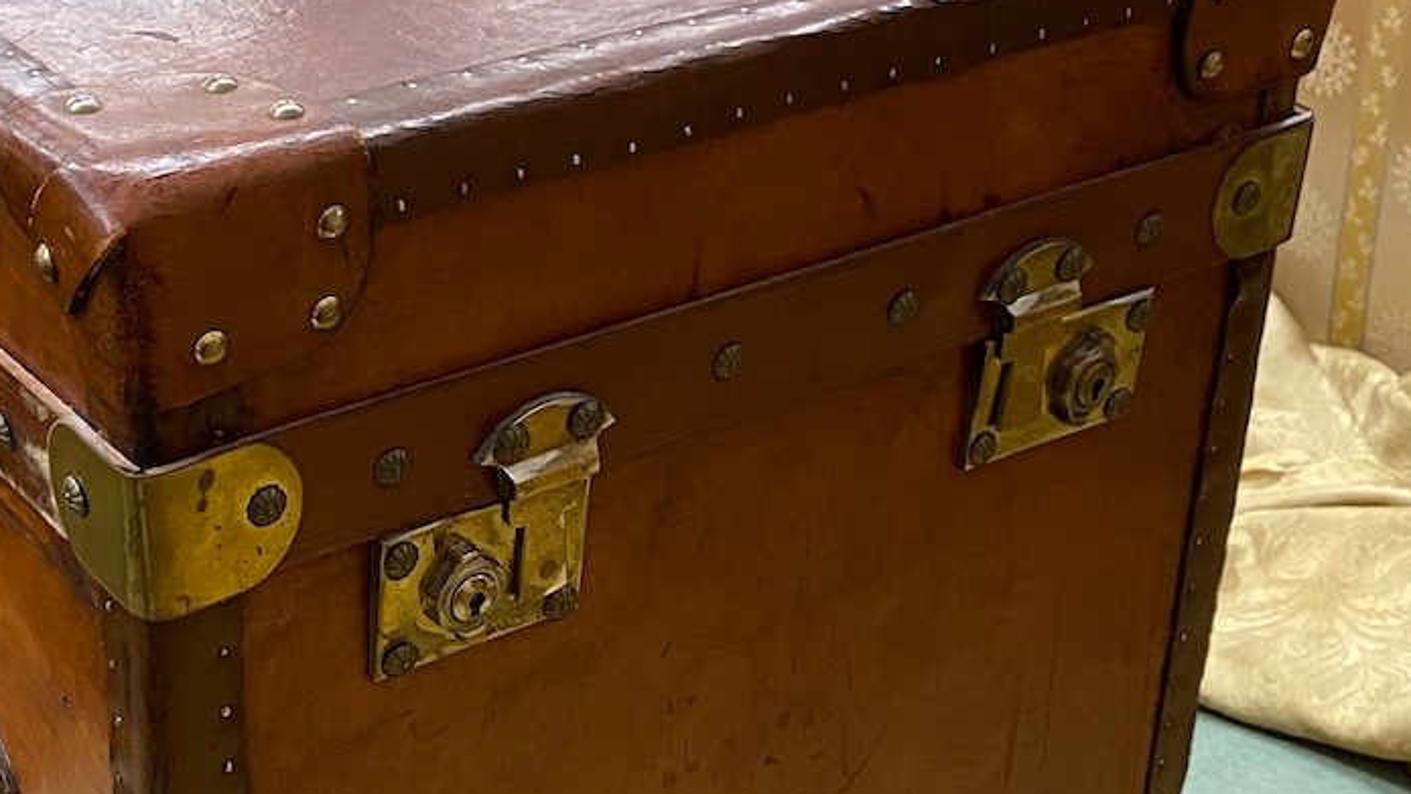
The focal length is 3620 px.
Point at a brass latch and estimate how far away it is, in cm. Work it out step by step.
Position in the image: (496, 545)
Opposite edges: (382, 677), (603, 407)
Size in the image = sqrt((603 - 382)^2 + (677 - 407)^2) = 349 px
Actual size ≈ 10.5 cm
Distance from the camera = focal length * actual size / size in the image = 3620 * 10.5 / 349 = 108.9 cm
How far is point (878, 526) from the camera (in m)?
1.186
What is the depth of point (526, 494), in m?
1.085
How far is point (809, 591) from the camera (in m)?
1.180
